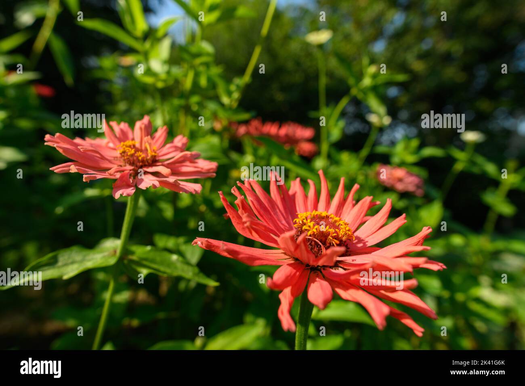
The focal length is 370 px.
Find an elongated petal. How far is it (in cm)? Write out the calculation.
Position in the image: (243, 252)
Opposite edges: (192, 242), (290, 261)
Span in the image = sqrt((290 - 192)^2 + (261 - 242)^2) = 100 px
Real span: about 3.7 cm
Depth = focal length * real span / span in the image = 370 * 3.7 / 100 = 13.7 cm
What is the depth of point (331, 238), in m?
0.17
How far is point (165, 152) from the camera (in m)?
0.19
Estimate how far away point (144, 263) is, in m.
0.17
